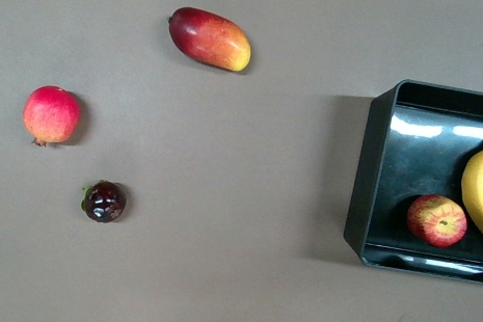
Question: In a list sorted by increasing x-coordinate, would an object exactly at the image centre come before or after the pinkish-red round fruit at [51, 114]?
Answer: After.

Question: If this image had been mistakenly mirrored left-to-right, on which side of the small dark red fruit at [104, 203] would the elongated red-yellow fruit at [210, 38] appear, left or right?
Answer: Left.

Question: If a curtain were drawn across the photo starting from the right edge, would the small dark red fruit at [104, 203] be hidden before the centre is?
Answer: No.

Question: If an outpainting tool extended the scene outward past the pinkish-red round fruit at [51, 114], away from the elongated red-yellow fruit at [210, 38], which border would grow, right or left?
Answer: Left.

